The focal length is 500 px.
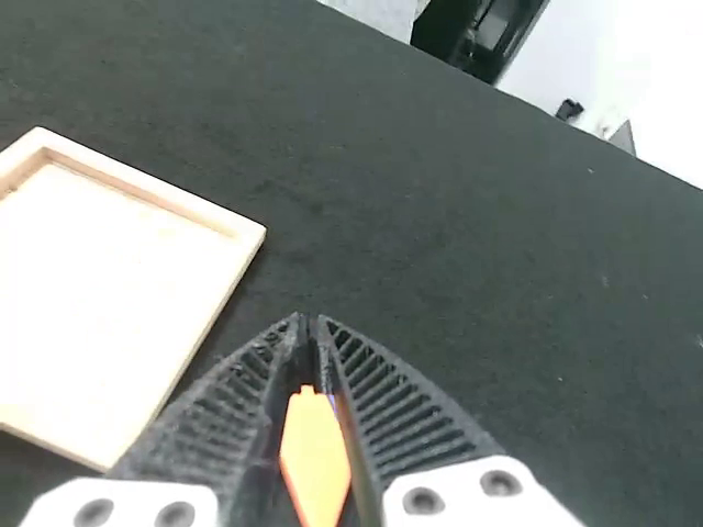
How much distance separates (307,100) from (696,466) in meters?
0.28

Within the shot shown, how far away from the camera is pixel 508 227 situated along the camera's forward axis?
0.29 m

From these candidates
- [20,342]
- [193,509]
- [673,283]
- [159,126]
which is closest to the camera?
[193,509]

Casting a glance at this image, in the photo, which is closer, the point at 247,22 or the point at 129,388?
the point at 129,388

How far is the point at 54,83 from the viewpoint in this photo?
26.0cm

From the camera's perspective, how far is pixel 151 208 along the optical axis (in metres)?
0.23

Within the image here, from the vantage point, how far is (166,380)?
18.5 centimetres

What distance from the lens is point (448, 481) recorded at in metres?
0.08

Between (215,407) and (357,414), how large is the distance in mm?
27

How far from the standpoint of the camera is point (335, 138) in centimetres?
29.6

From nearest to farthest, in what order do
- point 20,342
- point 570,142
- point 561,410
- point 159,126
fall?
point 20,342 → point 561,410 → point 159,126 → point 570,142

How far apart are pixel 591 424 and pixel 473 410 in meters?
0.06

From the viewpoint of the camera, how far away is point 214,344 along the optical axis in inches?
7.85

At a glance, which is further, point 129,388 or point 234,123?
point 234,123

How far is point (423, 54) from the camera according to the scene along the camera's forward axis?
391 millimetres

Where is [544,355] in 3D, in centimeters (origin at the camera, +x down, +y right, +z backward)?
(4.8, 9.7, -24.3)

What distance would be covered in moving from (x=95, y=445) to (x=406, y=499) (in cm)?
13.1

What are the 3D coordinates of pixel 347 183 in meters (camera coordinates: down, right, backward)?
(-0.040, 0.001, -0.275)

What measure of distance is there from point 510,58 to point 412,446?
1265mm

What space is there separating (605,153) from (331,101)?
21.7 centimetres

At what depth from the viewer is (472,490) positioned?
0.08 meters

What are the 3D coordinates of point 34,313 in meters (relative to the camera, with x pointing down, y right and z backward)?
(0.021, -0.115, -0.186)

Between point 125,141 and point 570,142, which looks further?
point 570,142
